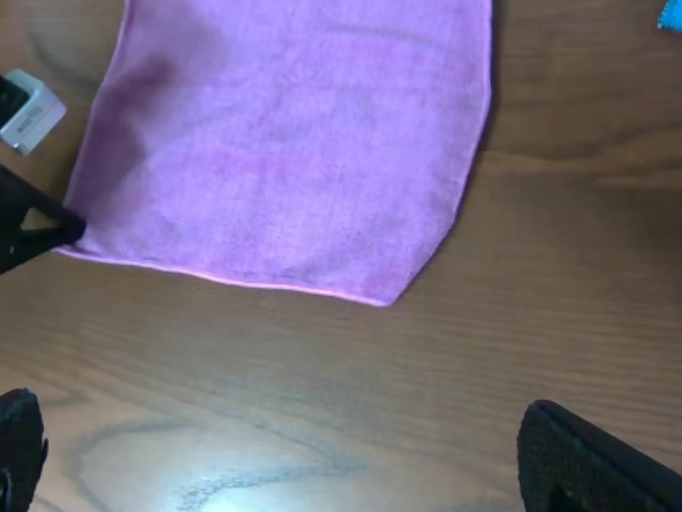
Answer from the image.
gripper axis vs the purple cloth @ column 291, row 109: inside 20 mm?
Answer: Yes
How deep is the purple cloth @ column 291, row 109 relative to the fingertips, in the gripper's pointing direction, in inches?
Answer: 12.0 in
